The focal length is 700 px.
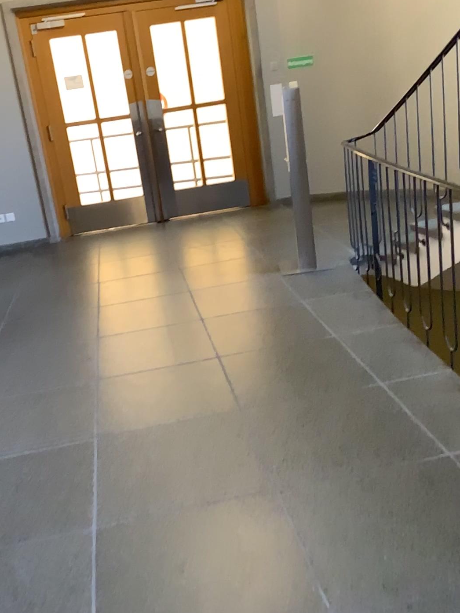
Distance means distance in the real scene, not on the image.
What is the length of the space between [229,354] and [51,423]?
107cm

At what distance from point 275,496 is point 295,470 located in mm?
185

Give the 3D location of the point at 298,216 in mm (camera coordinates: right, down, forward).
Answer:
(481, -631, 4867)

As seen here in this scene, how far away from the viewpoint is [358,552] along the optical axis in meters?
2.29

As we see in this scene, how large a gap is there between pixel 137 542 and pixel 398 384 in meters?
1.51

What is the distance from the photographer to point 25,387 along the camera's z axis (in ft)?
12.7

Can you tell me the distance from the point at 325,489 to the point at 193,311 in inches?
89.2

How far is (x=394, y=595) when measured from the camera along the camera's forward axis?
6.89 ft

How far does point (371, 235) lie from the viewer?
4612 millimetres

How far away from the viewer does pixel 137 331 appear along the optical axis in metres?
4.52

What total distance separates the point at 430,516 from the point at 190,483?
2.98 feet

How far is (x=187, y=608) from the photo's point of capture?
7.06ft

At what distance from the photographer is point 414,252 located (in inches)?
146

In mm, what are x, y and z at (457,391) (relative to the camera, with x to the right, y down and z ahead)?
(1034, 383, 3240)

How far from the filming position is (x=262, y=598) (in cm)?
215

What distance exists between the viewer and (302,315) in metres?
4.39

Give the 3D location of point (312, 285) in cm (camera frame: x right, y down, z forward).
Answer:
(57, -15, 485)
